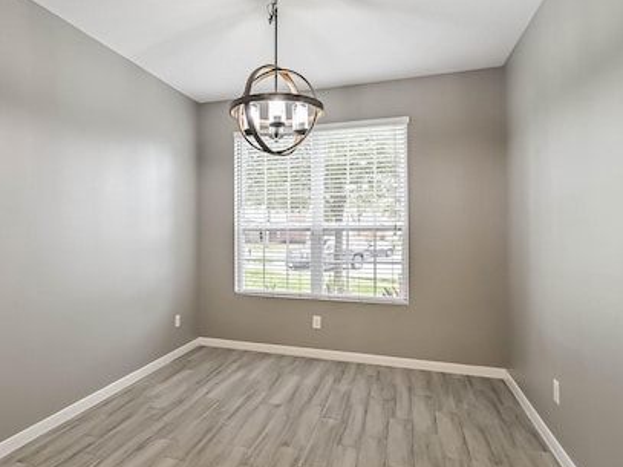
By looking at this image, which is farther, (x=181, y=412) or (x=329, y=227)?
(x=329, y=227)

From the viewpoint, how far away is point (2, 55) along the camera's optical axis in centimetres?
222

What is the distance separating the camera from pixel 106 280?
3115 mm

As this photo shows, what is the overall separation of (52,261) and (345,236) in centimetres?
266

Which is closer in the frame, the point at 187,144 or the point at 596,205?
the point at 596,205

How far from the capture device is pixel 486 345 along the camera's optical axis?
3.89m

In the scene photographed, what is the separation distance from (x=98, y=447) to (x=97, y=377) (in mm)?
730

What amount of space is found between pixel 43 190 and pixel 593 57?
3.26 m

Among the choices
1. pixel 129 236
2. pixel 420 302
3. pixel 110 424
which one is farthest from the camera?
pixel 420 302

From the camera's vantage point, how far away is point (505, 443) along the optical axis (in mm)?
2730

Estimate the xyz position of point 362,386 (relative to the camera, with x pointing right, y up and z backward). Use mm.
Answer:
(408, -1313, -3548)

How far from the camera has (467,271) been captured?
3921 millimetres

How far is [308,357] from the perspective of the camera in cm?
425

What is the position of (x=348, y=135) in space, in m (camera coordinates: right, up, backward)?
(0.35, 1.02, -4.16)

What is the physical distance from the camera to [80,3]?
8.10 ft

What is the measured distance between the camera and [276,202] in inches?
172

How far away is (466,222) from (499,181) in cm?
47

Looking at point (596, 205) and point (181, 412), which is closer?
point (596, 205)

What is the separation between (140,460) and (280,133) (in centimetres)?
210

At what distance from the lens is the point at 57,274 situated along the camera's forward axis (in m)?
2.64

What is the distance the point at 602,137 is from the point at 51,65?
3.29m

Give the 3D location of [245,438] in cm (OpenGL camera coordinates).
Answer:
(-45, -134, -263)

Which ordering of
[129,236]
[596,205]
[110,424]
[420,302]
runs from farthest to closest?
1. [420,302]
2. [129,236]
3. [110,424]
4. [596,205]
